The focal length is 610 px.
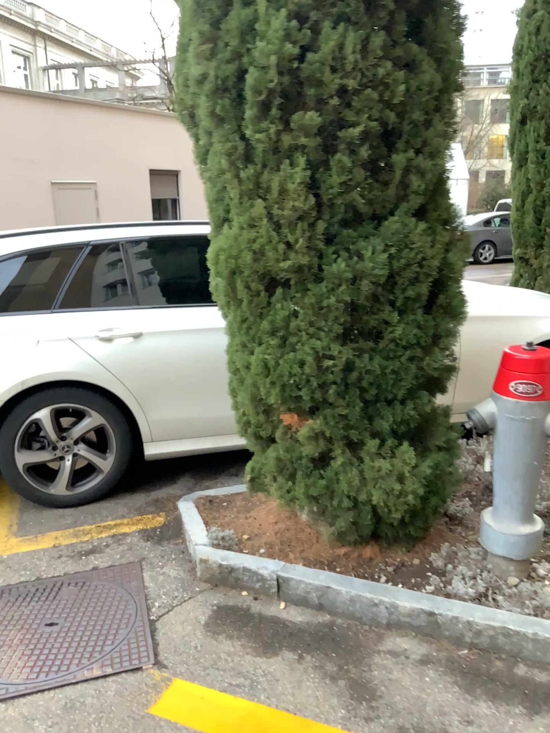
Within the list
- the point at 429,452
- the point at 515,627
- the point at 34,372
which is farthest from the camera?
the point at 34,372

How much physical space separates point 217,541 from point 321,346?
3.44 ft

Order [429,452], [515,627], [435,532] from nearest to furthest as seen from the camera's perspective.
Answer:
[515,627]
[429,452]
[435,532]

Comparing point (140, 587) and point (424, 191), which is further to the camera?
point (140, 587)

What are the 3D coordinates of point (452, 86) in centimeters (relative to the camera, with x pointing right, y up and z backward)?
(58, 89, -199)

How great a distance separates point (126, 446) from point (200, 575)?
101 centimetres

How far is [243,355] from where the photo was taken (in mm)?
2314

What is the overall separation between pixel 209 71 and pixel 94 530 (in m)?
2.10

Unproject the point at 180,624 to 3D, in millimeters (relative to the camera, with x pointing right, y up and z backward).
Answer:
(-334, -952, -2191)

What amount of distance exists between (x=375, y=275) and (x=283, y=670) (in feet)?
4.31

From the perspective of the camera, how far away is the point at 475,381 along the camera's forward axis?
3.60m

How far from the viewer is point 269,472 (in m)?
2.42

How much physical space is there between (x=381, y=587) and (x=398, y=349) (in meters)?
0.84

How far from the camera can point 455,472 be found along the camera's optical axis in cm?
251

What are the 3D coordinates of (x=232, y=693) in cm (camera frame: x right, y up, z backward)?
(-13, -102, -186)

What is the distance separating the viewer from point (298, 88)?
193 cm

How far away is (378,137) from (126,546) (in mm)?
2025

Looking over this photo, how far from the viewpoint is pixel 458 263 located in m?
2.29

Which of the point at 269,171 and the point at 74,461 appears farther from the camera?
the point at 74,461

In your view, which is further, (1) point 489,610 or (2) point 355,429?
(2) point 355,429

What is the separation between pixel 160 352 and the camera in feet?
10.4

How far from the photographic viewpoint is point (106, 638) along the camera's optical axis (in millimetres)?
2131

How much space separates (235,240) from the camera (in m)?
2.10
